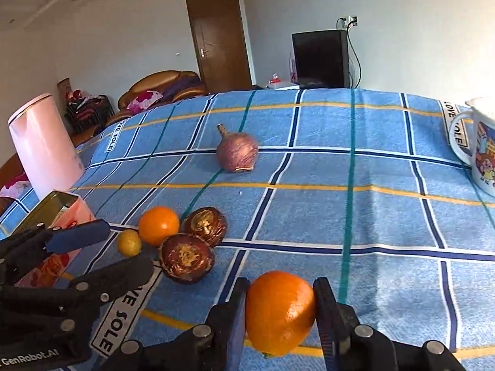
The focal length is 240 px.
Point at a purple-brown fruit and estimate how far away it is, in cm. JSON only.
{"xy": [236, 152], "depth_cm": 25.5}
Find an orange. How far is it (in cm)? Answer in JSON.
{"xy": [280, 300], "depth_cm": 10.2}
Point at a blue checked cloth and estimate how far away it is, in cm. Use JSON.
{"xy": [357, 191], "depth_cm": 22.2}
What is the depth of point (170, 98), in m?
2.84
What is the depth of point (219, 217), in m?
0.20
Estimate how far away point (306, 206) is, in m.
0.22
